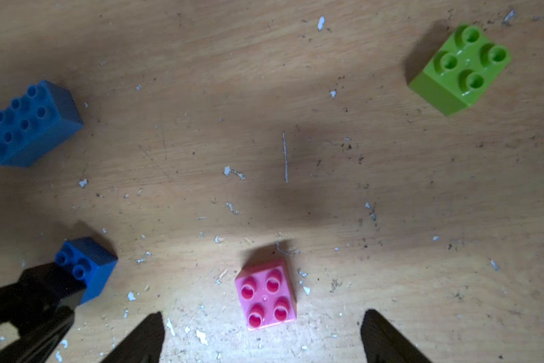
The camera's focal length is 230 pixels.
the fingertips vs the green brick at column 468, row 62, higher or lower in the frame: lower
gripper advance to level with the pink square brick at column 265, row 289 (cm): 4
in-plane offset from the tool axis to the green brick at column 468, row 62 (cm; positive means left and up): [-11, 9]
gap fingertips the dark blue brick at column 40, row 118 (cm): 19
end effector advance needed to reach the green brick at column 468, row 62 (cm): 8
